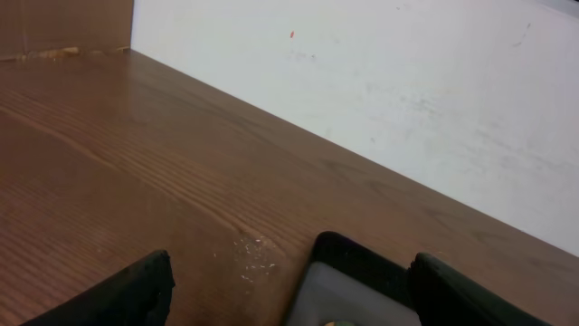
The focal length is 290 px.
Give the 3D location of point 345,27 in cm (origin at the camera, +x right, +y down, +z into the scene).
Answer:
(9.6, -24.5, 52.8)

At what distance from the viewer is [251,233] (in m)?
0.337

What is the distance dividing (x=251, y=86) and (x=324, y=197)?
0.310 m

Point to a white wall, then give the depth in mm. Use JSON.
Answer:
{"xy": [407, 91], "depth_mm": 543}

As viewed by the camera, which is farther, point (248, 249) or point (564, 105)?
point (564, 105)

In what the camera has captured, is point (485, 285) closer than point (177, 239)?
No

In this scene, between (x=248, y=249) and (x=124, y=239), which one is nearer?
(x=124, y=239)

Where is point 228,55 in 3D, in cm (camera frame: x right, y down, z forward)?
(-13.2, -22.4, 61.0)

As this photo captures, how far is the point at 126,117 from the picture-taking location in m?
0.444

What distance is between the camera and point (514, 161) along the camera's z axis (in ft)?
1.779

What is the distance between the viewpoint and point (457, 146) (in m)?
0.559

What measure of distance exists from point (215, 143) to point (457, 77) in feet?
1.412

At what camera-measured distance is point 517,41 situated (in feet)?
1.537

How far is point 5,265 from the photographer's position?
22.2cm

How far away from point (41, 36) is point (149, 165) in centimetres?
34.2

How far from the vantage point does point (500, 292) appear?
0.403 meters

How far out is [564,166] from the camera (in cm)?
52.3

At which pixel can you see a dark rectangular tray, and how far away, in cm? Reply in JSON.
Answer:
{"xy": [348, 273], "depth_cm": 32.6}

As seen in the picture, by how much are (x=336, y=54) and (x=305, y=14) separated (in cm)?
9.1
